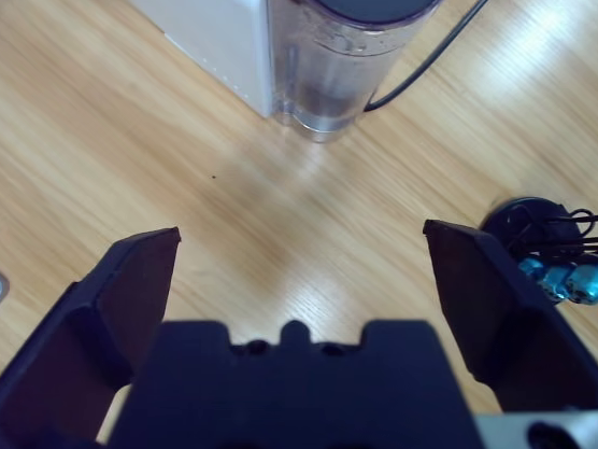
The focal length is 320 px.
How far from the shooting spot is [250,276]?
29.9 centimetres

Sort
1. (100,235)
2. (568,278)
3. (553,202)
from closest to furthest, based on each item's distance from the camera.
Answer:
1. (568,278)
2. (100,235)
3. (553,202)

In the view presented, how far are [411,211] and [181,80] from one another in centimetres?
25.3

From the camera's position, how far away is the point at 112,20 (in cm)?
31.0

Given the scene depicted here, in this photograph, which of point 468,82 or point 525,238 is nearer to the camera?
point 525,238

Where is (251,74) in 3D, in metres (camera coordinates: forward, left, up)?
(0.245, 0.036, 0.111)

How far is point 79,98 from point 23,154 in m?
0.07

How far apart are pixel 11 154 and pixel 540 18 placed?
21.21 inches

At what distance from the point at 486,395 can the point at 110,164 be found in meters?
0.41

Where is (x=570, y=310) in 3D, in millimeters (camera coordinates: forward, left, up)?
(316, -273, -86)

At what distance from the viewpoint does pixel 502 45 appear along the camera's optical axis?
0.33m

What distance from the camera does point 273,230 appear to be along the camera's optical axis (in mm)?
304

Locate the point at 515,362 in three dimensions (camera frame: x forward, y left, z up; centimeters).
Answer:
(7.4, -5.1, -3.3)

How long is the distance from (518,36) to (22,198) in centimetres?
51.0

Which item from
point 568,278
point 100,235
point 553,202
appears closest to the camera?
point 568,278

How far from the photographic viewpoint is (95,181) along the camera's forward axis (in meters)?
0.30

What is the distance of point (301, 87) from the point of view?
0.752 feet

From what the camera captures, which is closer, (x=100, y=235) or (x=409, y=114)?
(x=100, y=235)

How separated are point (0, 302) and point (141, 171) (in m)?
0.18

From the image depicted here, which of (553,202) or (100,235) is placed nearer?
(100,235)

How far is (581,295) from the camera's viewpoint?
221 mm

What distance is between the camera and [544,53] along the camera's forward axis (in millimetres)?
335

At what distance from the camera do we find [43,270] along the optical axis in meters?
0.29
